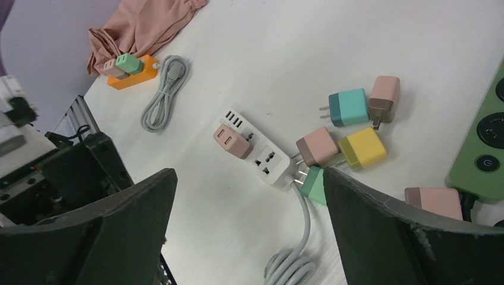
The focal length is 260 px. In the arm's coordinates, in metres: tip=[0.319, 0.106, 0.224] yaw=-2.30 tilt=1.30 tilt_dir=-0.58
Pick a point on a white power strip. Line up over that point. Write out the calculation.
White power strip: pixel (271, 163)
Where the gripper would land: (331, 210)
Error right in the picture ~ -0.068 m
Error up in the picture ~ 0.064 m
Picture right, in the arm's axes = (cos(yaw), sin(yaw)) = (cos(-2.30), sin(-2.30)) = (-0.666, -0.746)
Picture up, in the arm's axes = (-sin(yaw), cos(yaw)) = (0.746, -0.666)
Move = error right * picture right + error up * picture up = -0.068 * (-0.666, -0.746) + 0.064 * (0.746, -0.666) = (0.093, 0.008) m
Target = tip + move = (0.319, 0.106) + (0.093, 0.008) = (0.412, 0.114) m
Distance to move = sqrt(0.093**2 + 0.008**2) = 0.093 m
Lined up before the move (within 0.02 m)? 0.093 >= 0.02, so no
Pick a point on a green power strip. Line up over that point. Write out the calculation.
Green power strip: pixel (475, 176)
Where the gripper would land: (331, 210)
Error right in the picture ~ 0.143 m
Error up in the picture ~ 0.019 m
Picture right, in the arm's axes = (cos(yaw), sin(yaw)) = (cos(-2.30), sin(-2.30)) = (-0.666, -0.746)
Picture up, in the arm's axes = (-sin(yaw), cos(yaw)) = (0.746, -0.666)
Move = error right * picture right + error up * picture up = 0.143 * (-0.666, -0.746) + 0.019 * (0.746, -0.666) = (-0.081, -0.119) m
Target = tip + move = (0.319, 0.106) + (-0.081, -0.119) = (0.238, -0.013) m
Distance to move = sqrt((-0.081)**2 + (-0.119)**2) = 0.144 m
Lined up before the move (within 0.02 m)? 0.144 >= 0.02, so no
